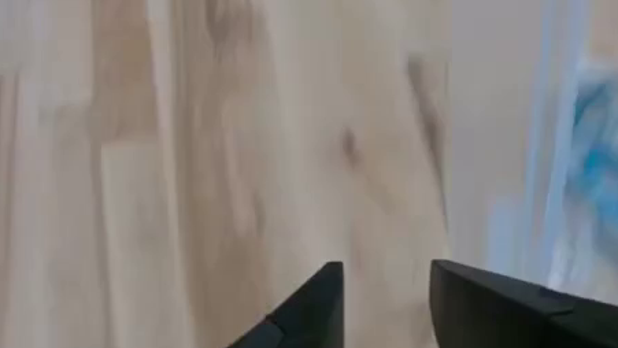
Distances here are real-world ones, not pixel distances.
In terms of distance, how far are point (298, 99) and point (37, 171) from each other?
0.19 metres

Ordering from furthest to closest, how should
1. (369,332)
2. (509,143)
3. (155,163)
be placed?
(155,163) → (509,143) → (369,332)

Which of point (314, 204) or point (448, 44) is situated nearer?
point (314, 204)

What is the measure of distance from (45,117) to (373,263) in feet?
0.84

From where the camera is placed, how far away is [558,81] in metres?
0.30

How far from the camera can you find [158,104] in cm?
33.0

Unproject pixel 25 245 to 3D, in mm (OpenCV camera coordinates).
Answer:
(-189, 49, 309)

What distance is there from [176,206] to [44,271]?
3.76 inches

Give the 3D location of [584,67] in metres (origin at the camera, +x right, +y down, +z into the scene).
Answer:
(0.193, -0.075, 0.300)

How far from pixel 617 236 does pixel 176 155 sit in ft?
0.97

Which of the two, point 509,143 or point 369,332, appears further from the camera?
point 509,143

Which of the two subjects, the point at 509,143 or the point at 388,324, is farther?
the point at 509,143

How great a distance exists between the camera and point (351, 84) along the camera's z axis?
0.32 metres

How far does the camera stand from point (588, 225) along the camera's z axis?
266mm

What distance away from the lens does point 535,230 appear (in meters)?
0.27

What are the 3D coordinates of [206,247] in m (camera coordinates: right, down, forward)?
(-0.067, 0.048, 0.294)

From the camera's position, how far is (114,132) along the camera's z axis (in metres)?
0.33

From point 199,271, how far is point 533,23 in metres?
0.29

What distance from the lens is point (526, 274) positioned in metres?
0.26

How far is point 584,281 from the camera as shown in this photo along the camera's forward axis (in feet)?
0.84

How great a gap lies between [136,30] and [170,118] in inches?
3.12

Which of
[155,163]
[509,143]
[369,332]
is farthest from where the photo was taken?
[155,163]

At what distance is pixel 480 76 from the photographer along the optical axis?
0.31 m
